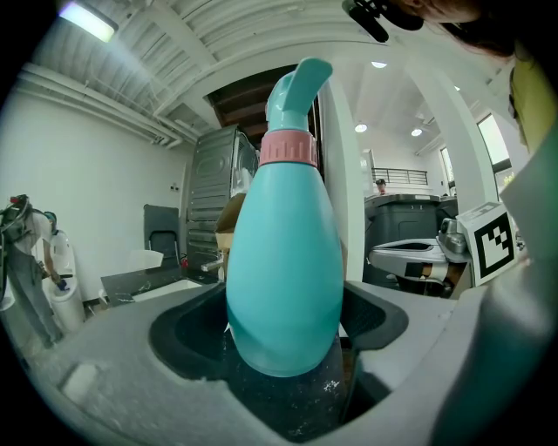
how far the surface at [326, 158] from the bottle seen at [284, 261]
[a] 1.7 ft
[b] 6.2 ft
[c] 3.2 ft
Answer:
b
Along the viewing direction, how far away is the surface at [248, 179]?
[a] 2.1 ft
[b] 3.6 ft
Answer:
b
Which of the bottle seen at [284, 261] and the surface at [379, 150] is the camera farther from?
[a] the bottle seen at [284, 261]
[b] the surface at [379, 150]
Answer:
b
Depth of the surface at [326, 158] from the viewer?
[a] 0.5 ft
[b] 1.1 ft
[c] 5.3 ft
[d] 2.4 ft
Answer:
c
